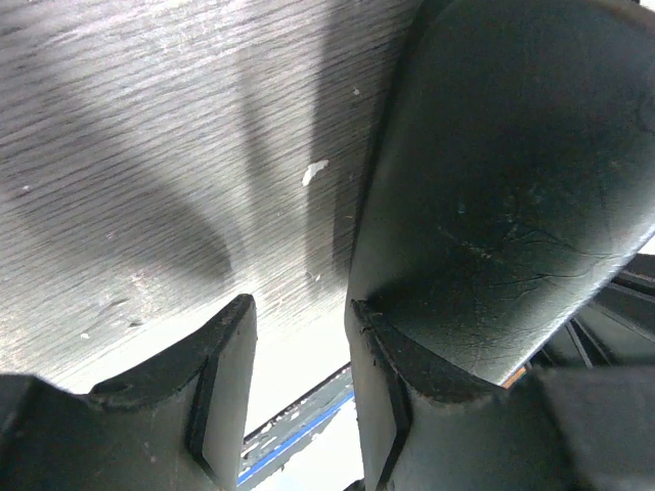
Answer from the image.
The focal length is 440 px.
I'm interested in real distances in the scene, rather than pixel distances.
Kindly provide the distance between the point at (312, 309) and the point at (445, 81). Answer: About 13cm.
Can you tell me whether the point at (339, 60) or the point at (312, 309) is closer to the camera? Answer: The point at (339, 60).
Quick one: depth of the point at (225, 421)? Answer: About 9cm.
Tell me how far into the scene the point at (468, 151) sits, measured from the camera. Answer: About 11cm.
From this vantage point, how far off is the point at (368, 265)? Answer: About 14cm.
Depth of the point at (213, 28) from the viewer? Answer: About 9cm.
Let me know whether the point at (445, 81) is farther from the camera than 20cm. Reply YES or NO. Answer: NO.
